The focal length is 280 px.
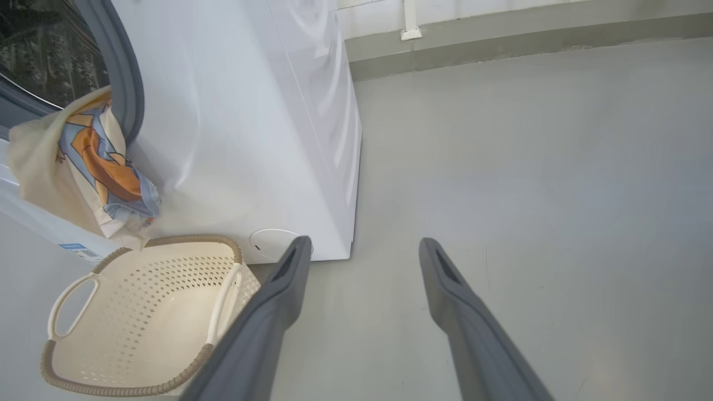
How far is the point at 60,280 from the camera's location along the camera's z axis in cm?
59.1

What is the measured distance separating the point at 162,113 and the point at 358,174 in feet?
1.235

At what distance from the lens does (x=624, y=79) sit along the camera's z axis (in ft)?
2.053

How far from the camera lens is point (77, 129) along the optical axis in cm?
30.1

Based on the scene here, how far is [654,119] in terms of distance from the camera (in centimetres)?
52.5

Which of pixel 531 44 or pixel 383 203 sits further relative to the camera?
pixel 531 44

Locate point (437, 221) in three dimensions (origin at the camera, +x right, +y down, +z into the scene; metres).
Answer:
(0.144, 0.041, 0.488)

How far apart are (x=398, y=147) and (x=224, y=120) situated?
443 millimetres

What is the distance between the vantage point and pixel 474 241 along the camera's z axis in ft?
1.462

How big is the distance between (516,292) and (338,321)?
26.0 cm

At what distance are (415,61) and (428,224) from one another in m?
0.584

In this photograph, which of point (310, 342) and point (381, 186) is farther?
point (381, 186)

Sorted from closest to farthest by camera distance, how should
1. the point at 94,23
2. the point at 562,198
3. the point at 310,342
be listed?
the point at 94,23 → the point at 310,342 → the point at 562,198

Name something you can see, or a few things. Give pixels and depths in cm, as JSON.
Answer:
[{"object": "blue label", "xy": [81, 252], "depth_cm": 50.6}, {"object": "cream basket", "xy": [183, 241], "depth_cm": 43.3}, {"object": "white pipe bracket", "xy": [410, 34], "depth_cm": 85.9}, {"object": "machine", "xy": [239, 139], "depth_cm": 28.6}]

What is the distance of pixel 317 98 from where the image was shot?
0.347 meters

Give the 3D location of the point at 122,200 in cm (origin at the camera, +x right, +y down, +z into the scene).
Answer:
(-29.2, 0.3, 33.2)

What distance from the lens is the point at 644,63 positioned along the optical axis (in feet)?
2.138

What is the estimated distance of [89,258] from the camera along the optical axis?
522 millimetres
